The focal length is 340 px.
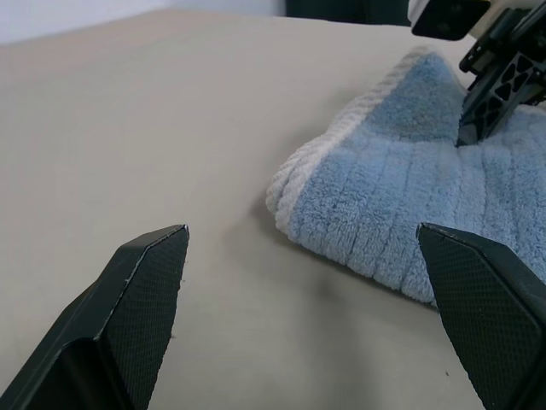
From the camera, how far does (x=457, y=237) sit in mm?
82

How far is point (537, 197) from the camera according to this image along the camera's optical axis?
0.132 m

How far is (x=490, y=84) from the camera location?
0.633ft

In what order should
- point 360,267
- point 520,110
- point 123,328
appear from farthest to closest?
point 520,110, point 360,267, point 123,328

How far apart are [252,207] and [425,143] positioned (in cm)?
9.8

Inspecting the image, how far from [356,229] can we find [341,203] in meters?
0.012

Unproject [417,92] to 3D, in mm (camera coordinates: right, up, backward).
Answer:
(83, 66, -192)

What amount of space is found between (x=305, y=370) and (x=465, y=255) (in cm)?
6.3

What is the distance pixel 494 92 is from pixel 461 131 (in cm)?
2.8

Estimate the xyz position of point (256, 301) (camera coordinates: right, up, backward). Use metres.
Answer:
(-0.007, -0.037, -0.131)

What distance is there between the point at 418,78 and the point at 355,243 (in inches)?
4.69

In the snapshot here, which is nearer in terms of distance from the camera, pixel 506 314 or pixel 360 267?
pixel 506 314

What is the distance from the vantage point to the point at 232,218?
0.173 meters

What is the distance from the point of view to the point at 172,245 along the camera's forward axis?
91mm

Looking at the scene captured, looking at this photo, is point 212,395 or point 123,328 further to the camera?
point 212,395

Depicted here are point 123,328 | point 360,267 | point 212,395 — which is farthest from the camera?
point 360,267

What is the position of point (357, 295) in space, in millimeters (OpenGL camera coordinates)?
(33, -35, -134)

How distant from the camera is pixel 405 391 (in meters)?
0.103

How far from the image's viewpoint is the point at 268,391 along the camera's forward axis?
103mm

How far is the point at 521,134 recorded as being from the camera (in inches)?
6.74

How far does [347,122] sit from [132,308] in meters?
0.157

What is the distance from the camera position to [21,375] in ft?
0.174
